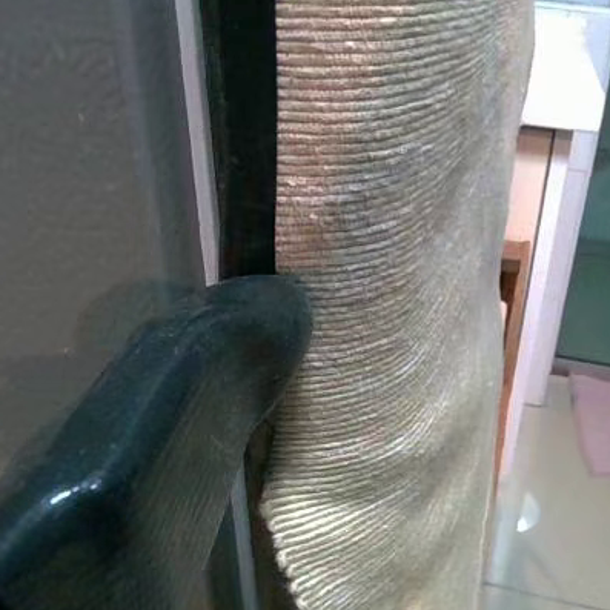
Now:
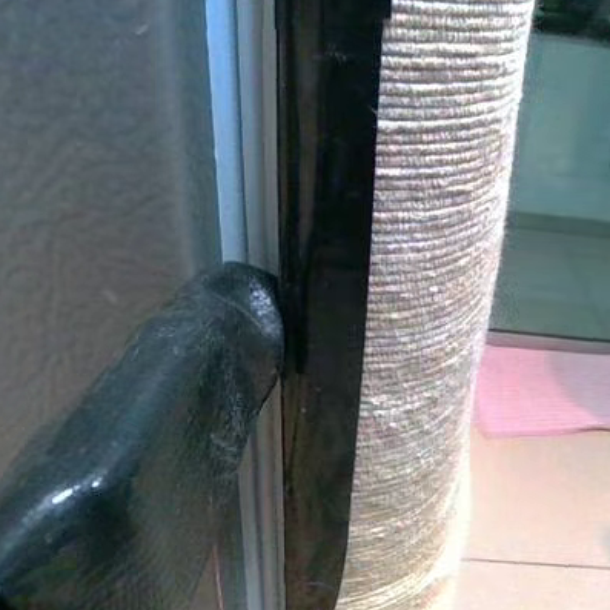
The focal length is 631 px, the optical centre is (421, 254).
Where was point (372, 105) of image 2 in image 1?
moved
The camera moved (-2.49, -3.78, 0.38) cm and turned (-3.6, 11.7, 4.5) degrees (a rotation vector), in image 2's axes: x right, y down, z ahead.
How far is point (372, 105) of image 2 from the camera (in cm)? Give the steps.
Match in image 1: it moved, so can't triangulate
Depth ≈ 7.6 cm
